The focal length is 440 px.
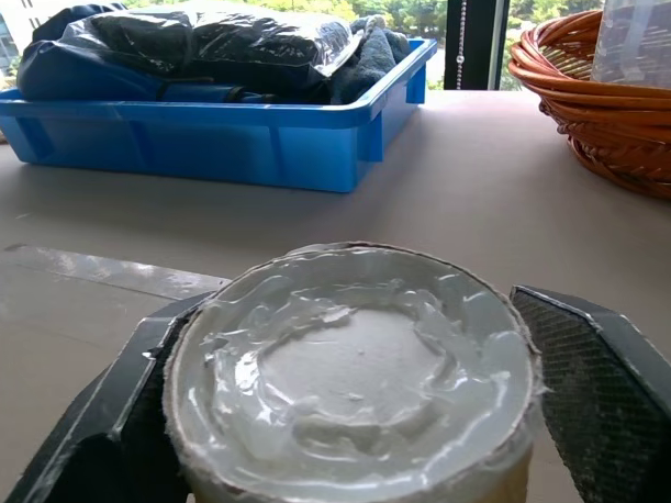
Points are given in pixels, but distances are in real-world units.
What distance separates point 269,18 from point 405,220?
187mm

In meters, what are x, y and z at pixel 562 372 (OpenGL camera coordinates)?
(0.040, -0.021, -0.077)

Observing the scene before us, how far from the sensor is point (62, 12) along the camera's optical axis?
35.8 centimetres

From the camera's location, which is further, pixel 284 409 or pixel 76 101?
pixel 76 101

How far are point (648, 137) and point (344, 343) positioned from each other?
0.751 ft

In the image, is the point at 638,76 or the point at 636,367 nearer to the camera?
the point at 636,367

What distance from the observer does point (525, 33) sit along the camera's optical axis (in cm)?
33.5

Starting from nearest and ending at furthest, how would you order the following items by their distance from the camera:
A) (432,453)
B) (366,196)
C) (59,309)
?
(432,453), (59,309), (366,196)

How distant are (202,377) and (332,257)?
3.1 centimetres

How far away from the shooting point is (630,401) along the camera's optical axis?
0.202 feet

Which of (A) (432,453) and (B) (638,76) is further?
(B) (638,76)

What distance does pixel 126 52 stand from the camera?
1.067 feet

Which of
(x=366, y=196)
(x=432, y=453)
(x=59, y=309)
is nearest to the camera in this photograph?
(x=432, y=453)

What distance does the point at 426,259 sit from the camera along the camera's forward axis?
0.264 ft

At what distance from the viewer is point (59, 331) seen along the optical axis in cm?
20.3

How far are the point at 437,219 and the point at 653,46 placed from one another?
0.139 m

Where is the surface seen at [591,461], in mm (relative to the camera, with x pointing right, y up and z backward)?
(41, -34, -69)

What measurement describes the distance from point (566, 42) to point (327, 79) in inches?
8.14

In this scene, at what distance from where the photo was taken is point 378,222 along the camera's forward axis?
0.253m

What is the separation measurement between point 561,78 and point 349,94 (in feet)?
0.445

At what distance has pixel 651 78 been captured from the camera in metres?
0.232

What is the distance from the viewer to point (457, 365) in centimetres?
6.7

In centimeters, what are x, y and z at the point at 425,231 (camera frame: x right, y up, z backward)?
(4.9, 1.1, -23.9)
